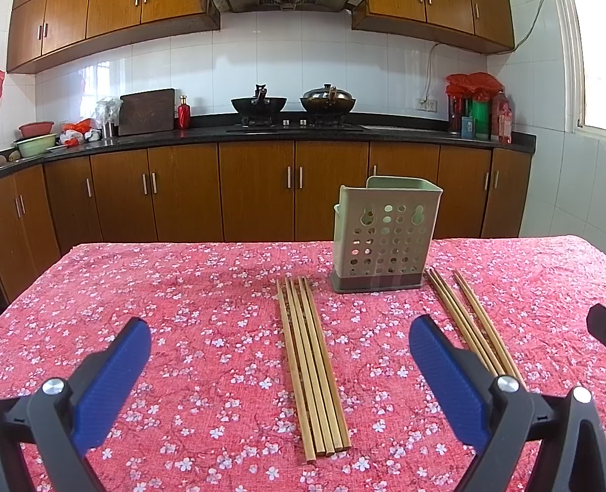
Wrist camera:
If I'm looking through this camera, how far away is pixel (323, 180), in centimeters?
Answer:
The depth is 154.3 cm.
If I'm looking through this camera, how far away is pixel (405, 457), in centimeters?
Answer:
The depth is 18.8 cm.
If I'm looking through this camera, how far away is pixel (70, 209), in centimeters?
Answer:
The depth is 147.5 cm.
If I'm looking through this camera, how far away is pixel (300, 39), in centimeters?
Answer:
The depth is 172.6 cm.
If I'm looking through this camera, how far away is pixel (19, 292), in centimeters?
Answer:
The depth is 114.0 cm.
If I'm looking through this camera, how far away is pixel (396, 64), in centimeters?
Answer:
The depth is 183.2 cm.
